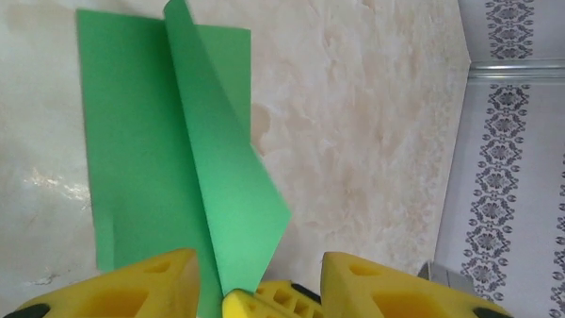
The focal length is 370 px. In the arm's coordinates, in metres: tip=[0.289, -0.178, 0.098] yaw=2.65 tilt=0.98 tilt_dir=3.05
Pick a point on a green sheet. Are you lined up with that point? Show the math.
Green sheet: pixel (164, 196)
Where the gripper would land if lowered straight down: (82, 205)
Error right in the image ≈ 0.040 m
Error up in the image ≈ -0.006 m (measured in the arm's xy plane; from this camera angle, the point appears above the landing spot)
Image right, in the arm's axes = (cos(yaw), sin(yaw)) = (cos(2.65), sin(2.65)) = (-0.882, 0.472)
Image up, in the arm's axes = (-sin(yaw), cos(yaw)) = (-0.472, -0.882)
Move = error right × image right + error up × image up = 0.040 × (-0.882, 0.472) + (-0.006) × (-0.472, -0.882) = (-0.032, 0.024) m
Goal = tip + move = (0.289, -0.178) + (-0.032, 0.024) = (0.257, -0.154) m
Length of the move = √((-0.032)² + 0.024²) = 0.040 m
Lined up (within 0.02 m)? 0.040 ≥ 0.02, so no
